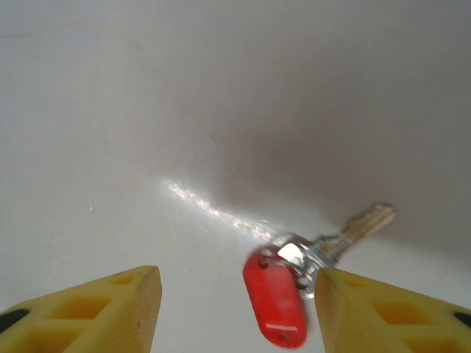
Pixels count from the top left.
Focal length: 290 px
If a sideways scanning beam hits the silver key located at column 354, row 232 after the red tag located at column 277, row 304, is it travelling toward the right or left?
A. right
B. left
A. right
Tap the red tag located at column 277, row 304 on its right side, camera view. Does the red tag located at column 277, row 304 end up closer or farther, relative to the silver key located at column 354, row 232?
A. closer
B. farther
B. farther
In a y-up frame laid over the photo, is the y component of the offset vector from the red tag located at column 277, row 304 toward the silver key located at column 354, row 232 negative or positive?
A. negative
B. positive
B. positive
